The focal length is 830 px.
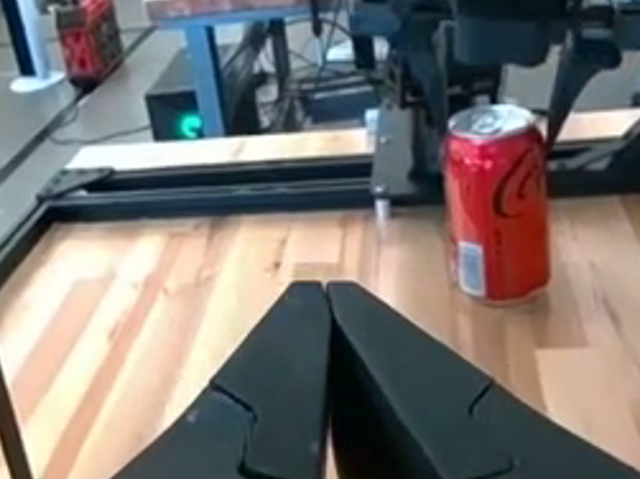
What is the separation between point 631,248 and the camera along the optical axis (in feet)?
2.041

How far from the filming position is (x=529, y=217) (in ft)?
1.782

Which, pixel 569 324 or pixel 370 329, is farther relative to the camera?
pixel 569 324

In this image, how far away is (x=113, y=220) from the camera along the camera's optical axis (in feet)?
2.493

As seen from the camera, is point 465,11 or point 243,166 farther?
point 243,166

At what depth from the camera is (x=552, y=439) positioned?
0.068 m

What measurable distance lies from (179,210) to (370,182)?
17.6 centimetres

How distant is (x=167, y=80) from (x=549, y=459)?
2.570 meters

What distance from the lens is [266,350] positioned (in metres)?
0.084

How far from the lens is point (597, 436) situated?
461 mm

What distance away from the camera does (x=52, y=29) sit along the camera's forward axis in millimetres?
4515

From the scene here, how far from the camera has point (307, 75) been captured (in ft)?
9.696

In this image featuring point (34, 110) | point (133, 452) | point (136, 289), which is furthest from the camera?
point (34, 110)

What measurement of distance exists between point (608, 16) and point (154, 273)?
387 mm

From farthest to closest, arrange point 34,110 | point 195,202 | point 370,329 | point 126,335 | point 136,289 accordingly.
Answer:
point 34,110
point 195,202
point 136,289
point 126,335
point 370,329

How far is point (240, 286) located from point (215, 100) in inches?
50.24

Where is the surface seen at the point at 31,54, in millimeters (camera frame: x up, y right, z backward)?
(1014, -1585, -4364)

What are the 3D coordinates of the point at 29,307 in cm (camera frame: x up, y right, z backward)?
(-5.3, -23.0, -64.1)

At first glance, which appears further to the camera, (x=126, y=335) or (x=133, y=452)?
(x=126, y=335)

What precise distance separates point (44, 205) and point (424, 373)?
0.738 metres

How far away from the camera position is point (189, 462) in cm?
6.2

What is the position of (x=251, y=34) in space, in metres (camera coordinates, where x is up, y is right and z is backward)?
(0.637, -0.216, -2.515)

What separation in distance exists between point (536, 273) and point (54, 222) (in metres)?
0.444
